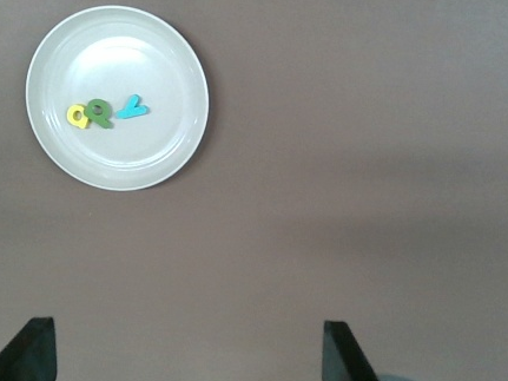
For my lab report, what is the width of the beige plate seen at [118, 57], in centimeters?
20.0 cm

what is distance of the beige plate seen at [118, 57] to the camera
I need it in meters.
0.499 m

